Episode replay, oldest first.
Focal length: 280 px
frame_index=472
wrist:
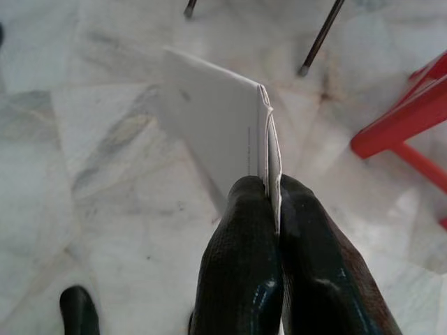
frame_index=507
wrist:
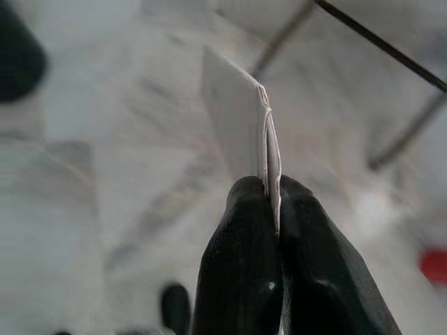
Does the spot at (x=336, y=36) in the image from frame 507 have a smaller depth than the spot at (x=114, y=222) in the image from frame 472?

No.

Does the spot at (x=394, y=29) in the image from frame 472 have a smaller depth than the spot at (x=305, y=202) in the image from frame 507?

No.

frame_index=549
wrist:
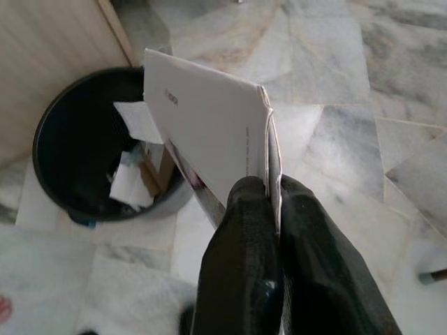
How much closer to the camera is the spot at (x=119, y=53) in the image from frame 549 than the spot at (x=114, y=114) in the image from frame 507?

0.209 meters.

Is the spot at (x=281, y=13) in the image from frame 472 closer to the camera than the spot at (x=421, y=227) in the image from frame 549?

No.

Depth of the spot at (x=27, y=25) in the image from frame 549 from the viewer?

0.457 meters.

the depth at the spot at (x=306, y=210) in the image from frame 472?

0.067 meters.

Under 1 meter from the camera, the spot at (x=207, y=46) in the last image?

Yes.

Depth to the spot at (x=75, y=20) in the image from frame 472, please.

0.916 meters.

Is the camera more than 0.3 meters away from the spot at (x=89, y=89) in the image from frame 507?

Yes.

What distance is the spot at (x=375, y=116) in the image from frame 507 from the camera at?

0.834 meters.

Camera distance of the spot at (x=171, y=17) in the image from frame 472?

0.917 meters.

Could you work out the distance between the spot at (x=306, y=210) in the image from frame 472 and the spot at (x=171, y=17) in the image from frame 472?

0.996 meters.

